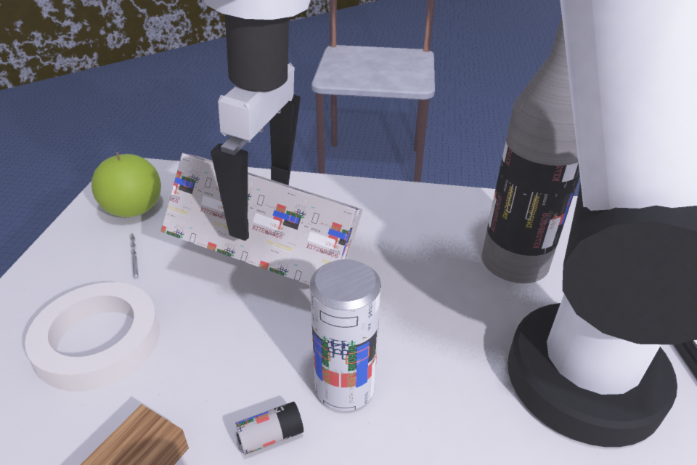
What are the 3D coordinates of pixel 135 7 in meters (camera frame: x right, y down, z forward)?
(-1.245, -1.313, 3.175)

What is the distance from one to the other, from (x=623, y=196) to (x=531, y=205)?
189 millimetres

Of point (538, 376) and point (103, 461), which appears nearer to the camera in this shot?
point (103, 461)

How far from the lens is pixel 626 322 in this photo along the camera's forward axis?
1.219 ft

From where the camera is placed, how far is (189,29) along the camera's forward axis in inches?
135.58

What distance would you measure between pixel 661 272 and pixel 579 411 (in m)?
0.148

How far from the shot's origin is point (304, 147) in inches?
98.14

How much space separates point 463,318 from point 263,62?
1.032 feet

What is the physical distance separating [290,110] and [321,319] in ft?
0.689

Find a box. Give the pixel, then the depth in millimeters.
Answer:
(275,221), 530 millimeters

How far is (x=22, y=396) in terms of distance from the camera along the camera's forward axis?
0.478m

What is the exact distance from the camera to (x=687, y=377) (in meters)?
0.498

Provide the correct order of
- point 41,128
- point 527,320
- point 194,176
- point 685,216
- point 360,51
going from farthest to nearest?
point 41,128 > point 360,51 > point 194,176 > point 527,320 > point 685,216

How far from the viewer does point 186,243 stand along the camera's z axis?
0.641m

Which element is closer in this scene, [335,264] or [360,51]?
[335,264]

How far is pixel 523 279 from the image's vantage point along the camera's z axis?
23.18 inches

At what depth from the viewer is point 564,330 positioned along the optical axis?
44.2 cm

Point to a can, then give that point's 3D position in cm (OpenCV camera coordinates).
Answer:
(345, 333), at (-0.2, 7.4, 40.0)

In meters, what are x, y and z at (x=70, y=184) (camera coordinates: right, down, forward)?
(-1.149, -0.200, 2.249)
